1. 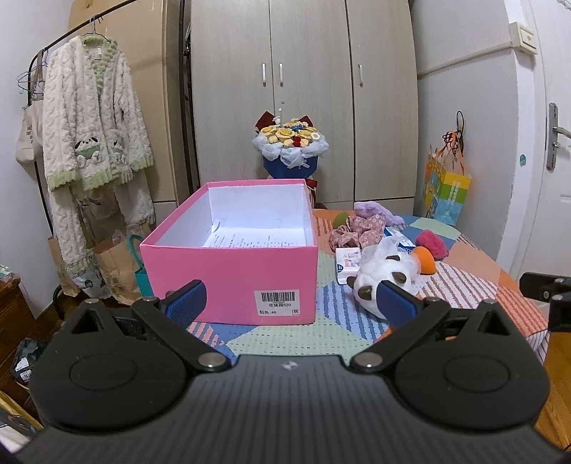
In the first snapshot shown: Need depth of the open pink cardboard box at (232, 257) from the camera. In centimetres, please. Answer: 27.0 cm
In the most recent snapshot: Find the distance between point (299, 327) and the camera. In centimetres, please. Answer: 30.7 cm
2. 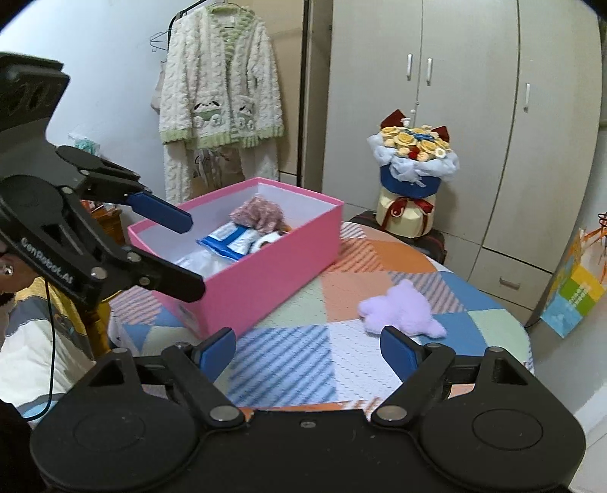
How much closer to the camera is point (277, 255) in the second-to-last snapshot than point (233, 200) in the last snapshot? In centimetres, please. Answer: 25.1 cm
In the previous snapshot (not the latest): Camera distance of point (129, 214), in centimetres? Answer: 115.8 cm
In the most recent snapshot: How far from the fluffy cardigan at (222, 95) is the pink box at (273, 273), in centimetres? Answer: 94.9 cm
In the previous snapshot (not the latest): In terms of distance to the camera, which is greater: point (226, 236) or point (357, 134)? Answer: point (357, 134)
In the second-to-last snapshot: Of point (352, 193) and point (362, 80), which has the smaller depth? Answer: point (362, 80)
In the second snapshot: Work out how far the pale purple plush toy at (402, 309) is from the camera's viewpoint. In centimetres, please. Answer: 35.5 cm
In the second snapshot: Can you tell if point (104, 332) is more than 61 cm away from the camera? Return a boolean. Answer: true
